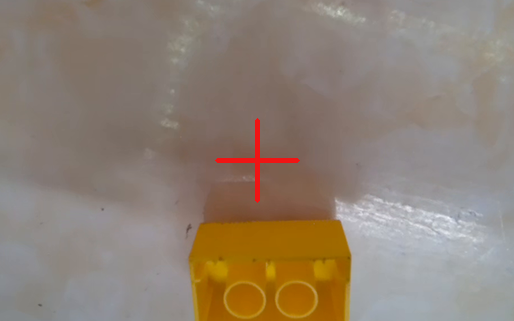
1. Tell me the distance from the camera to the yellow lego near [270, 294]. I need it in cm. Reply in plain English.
Estimated at 12.0 cm.
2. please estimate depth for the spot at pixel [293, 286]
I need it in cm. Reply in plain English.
11.8 cm.
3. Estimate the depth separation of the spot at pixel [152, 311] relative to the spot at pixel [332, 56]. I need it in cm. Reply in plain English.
It's 3.8 cm deeper.
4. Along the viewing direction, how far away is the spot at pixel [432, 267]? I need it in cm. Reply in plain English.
Somewhere near 13.9 cm.
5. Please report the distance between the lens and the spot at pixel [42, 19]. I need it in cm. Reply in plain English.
I'd estimate 11.4 cm.
